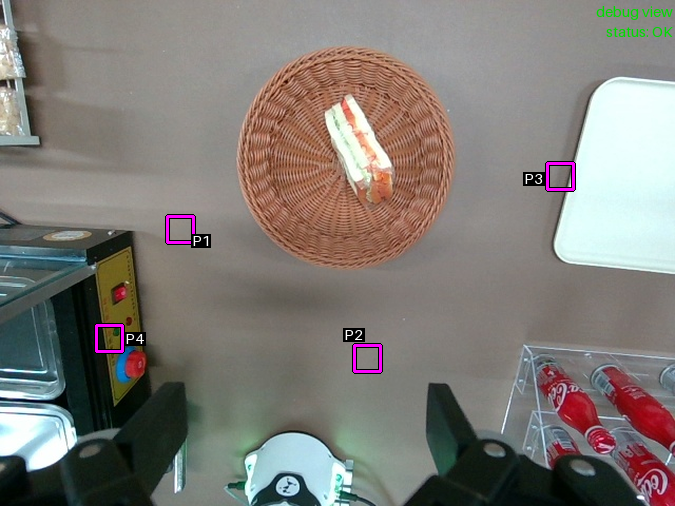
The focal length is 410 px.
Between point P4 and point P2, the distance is 15.8 inches.
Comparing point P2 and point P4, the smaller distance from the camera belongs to point P4.
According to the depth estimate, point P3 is 23.5 inches from the camera.
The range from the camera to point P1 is 25.3 inches.
